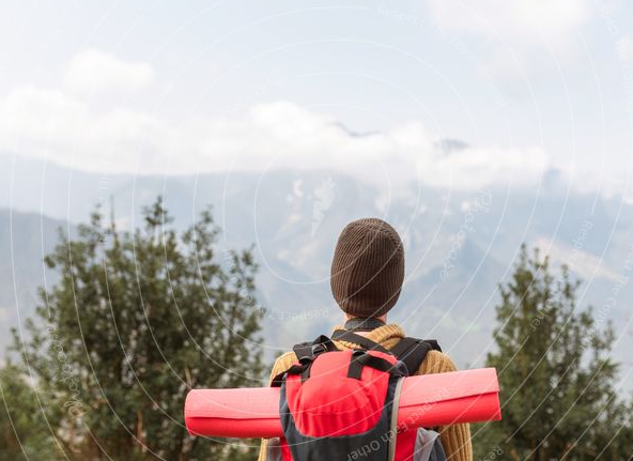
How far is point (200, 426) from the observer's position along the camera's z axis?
260 cm

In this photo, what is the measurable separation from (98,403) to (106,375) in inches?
10.3

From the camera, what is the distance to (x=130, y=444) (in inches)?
304

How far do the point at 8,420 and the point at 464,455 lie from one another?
34.9 ft

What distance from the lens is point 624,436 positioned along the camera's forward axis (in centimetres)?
770

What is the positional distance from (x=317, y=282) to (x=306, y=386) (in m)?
2.44

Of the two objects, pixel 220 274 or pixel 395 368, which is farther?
pixel 220 274

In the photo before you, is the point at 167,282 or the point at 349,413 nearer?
the point at 349,413

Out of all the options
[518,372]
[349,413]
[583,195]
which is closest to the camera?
[349,413]

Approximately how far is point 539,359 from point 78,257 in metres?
4.45

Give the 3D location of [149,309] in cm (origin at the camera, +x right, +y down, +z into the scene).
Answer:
(-160, 76, 789)

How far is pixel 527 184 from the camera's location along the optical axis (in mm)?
5466

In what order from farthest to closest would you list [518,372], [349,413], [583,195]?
[518,372] > [583,195] > [349,413]

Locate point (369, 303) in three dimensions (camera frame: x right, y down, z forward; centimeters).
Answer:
(16, 23, 254)

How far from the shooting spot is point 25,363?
26.1 ft

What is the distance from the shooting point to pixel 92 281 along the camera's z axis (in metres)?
7.94

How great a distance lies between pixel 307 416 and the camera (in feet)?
7.78

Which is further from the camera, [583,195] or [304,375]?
[583,195]

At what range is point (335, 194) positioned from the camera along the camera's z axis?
6.85 m

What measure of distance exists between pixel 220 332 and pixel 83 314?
1.31 m

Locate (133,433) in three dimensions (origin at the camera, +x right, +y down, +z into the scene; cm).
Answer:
(-168, 186, 753)

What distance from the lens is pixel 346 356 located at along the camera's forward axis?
240 cm

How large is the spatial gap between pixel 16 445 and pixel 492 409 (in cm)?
1070
